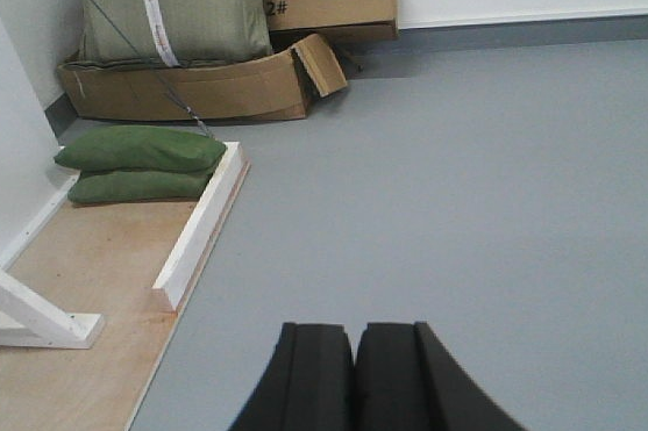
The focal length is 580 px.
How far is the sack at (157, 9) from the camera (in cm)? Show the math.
Physical span ≈ 58.7 cm
Edges: (84, 9), (262, 9)
Span in pixels = 262 - 84 = 178 px
Distance = focal length × physical span / span in pixels = 580 × 58.7 / 178 = 191.3 cm
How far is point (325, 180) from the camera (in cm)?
180.4
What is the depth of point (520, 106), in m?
2.050
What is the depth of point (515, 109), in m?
2.038
